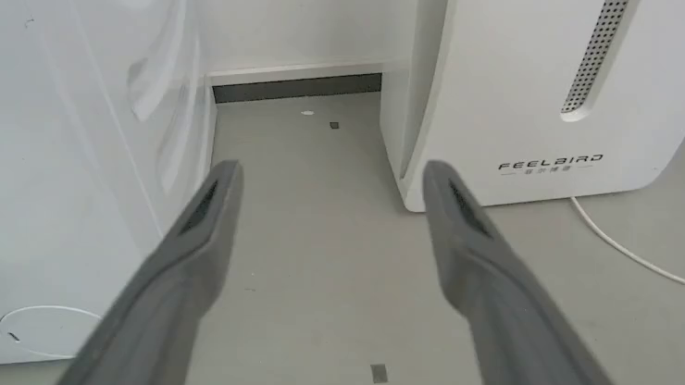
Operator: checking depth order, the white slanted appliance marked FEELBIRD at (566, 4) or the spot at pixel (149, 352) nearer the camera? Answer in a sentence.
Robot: The spot at pixel (149, 352) is closer.
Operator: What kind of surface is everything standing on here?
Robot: A smooth grey floor
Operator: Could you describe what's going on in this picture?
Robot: Two grey gripper fingers reach out over a plain grey floor. A white appliance with a perforated strip on its front stands on the right, with a white cable on the floor beside it, and a glossy white surface rises on the left. A pale wall with a dark strip along its base is at the back.
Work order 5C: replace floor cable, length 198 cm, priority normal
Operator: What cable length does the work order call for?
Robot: 198 cm
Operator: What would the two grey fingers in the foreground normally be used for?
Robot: Gripping and picking up objects
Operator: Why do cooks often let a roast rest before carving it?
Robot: Resting helps the meat hold on to its juices when it is sliced.
